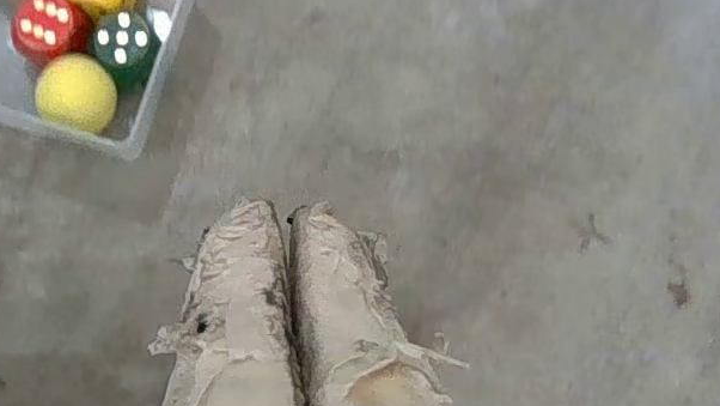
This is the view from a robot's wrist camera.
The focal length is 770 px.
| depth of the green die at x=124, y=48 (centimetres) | 60.0 |
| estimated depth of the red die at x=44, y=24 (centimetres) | 59.7 |
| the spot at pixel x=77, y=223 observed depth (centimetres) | 61.5 |
